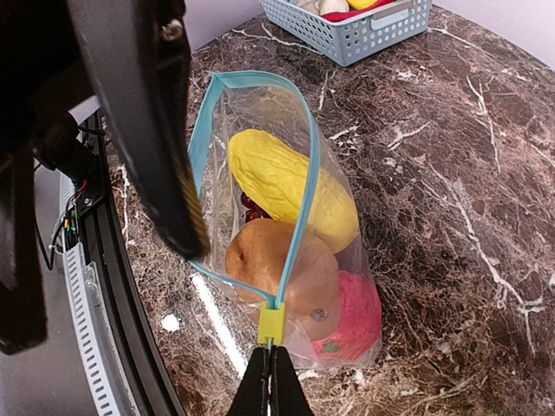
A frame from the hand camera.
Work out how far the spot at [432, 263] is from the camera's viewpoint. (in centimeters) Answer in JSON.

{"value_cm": 24.7}

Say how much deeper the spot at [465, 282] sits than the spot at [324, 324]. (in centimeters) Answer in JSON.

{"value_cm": 8.8}

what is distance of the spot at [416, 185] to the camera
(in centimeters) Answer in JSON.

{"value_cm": 28.8}

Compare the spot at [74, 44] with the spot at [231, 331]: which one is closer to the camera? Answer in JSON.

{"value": "spot at [74, 44]"}

